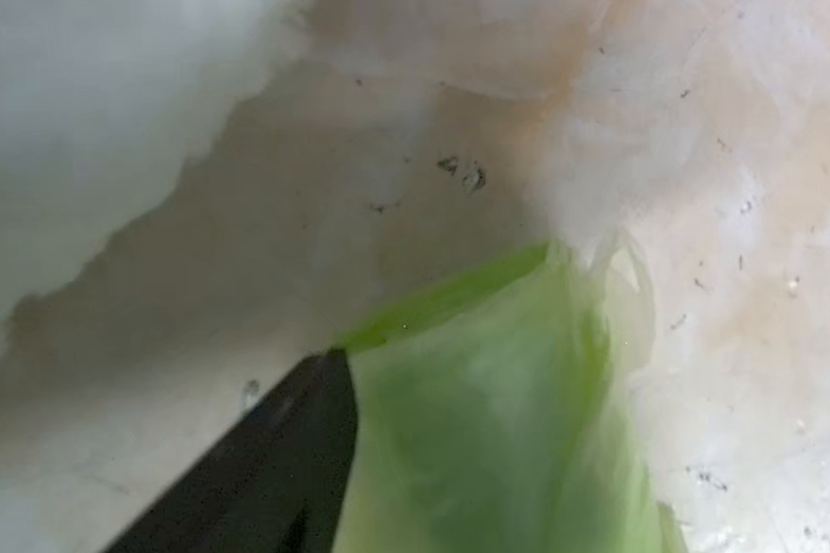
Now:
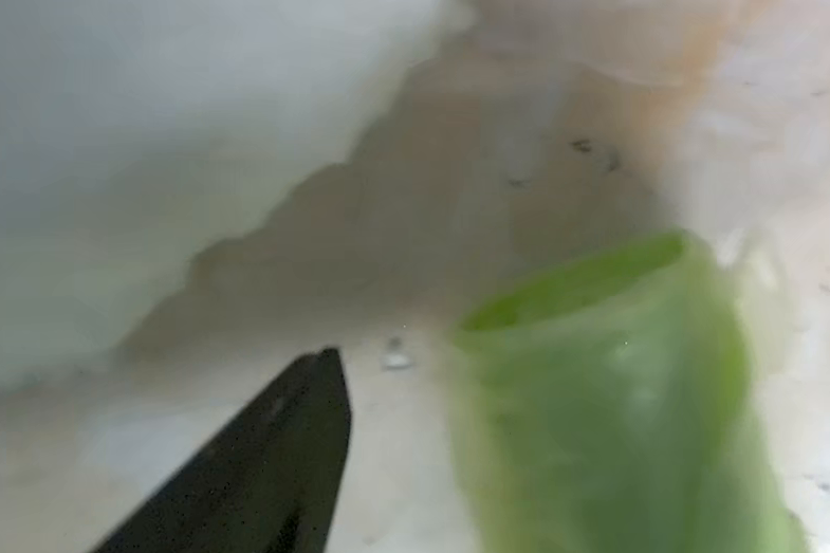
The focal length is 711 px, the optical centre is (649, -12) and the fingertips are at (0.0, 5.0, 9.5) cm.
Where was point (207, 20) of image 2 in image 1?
out of view
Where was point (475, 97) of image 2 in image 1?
[333, 125]
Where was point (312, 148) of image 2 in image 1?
[123, 194]
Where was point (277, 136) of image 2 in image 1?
[70, 185]
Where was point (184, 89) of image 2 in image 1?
out of view
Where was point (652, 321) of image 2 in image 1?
[510, 330]
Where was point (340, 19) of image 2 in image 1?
[137, 57]
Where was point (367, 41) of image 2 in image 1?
[173, 78]
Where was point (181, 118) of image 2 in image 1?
out of view
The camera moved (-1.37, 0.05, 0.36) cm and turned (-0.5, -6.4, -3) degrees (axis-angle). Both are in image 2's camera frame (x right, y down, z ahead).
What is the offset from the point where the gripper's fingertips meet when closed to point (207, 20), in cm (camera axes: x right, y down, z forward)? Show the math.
In image 1: out of view, so can't triangulate
Estimated depth: about 7.7 cm
Right of the camera = (x - centre x) * depth / focal length = (207 - 649) * 7.7 / 711 = -4.8 cm
Down from the camera = (y - centre y) * depth / focal length = (20 - (-12)) * 7.7 / 711 = 0.3 cm
Offset = (right, down, depth) - fingertips = (-4.8, 0.3, 7.7) - (0.0, 5.0, 9.5) = (-4.8, -4.7, -1.8) cm
Would the fingertips close on that exact spot? no
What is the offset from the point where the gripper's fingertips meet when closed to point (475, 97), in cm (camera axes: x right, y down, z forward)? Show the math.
In image 1: (333, 125)
Lens distortion: small
Without the rotation = (333, 125) rotated by (0.5, 6.4, 3) degrees = (418, 99)
Shift in x = 418 - 475 = -57 px
Pixels from centre = 418 - 649 = -231 px
Depth = (focal length * move right - pixels from centre * move ahead) / shift = (711 * (-1.37) - (-231) * 0.36) / (-57) = (-974.07 - (-83.16)) / (-57) = -890.91 / (-57) = 15.6 cm
Right of the camera: about -3.8 cm
Down from the camera: about 2.2 cm
Offset = (right, down, depth) - fingertips = (-3.8, 2.2, 15.6) - (0.0, 5.0, 9.5) = (-3.8, -2.8, 6.1) cm
Would the fingertips close on that exact spot? no
